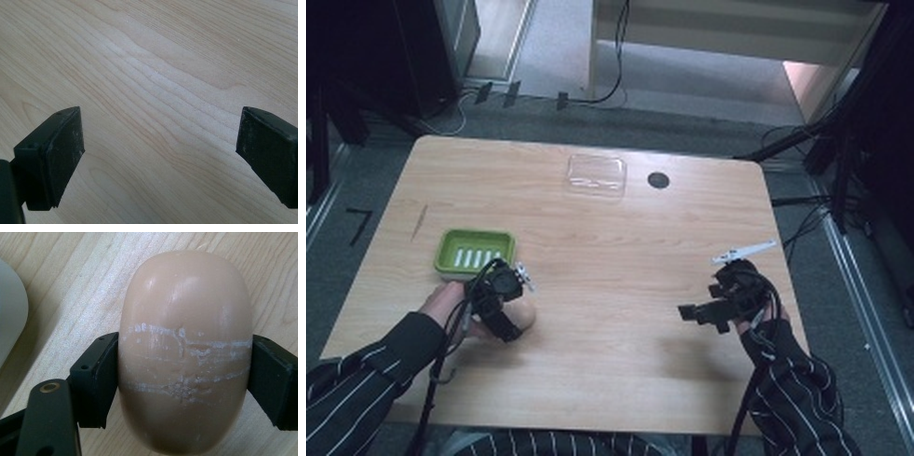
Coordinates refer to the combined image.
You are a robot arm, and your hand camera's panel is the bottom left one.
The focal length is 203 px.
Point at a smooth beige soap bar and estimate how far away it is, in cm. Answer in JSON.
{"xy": [186, 316], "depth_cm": 6.7}
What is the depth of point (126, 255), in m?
0.099
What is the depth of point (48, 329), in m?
0.104
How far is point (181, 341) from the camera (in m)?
0.068
